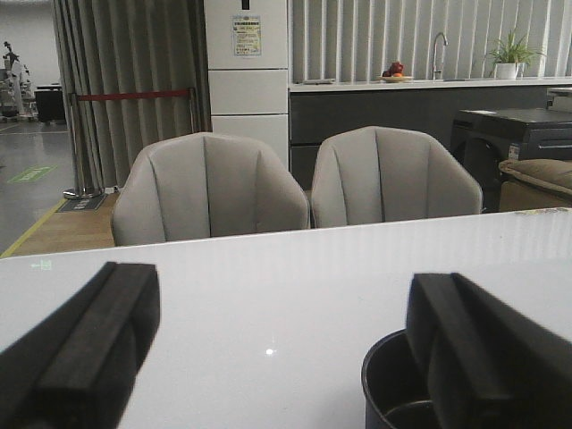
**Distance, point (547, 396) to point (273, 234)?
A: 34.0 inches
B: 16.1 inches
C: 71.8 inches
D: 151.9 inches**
A

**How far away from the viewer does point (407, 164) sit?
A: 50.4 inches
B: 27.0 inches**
A

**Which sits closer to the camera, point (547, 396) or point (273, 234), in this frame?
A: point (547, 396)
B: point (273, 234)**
A

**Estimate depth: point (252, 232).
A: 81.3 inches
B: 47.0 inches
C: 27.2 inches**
B

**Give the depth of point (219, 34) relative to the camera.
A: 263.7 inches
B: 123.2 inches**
B

